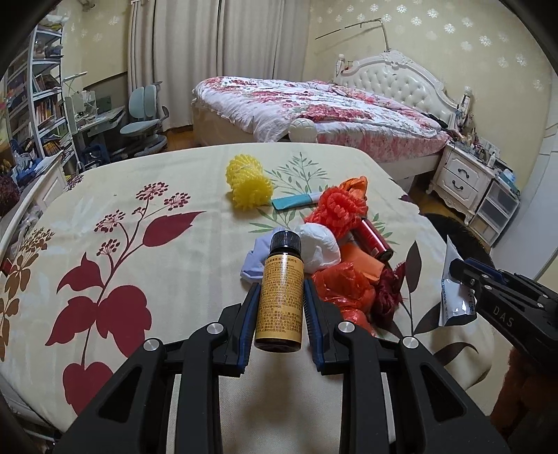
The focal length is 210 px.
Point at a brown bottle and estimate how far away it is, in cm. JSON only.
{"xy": [279, 311], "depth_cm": 9.7}
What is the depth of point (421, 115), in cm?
130.8
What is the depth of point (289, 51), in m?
2.275
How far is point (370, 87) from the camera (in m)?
1.996
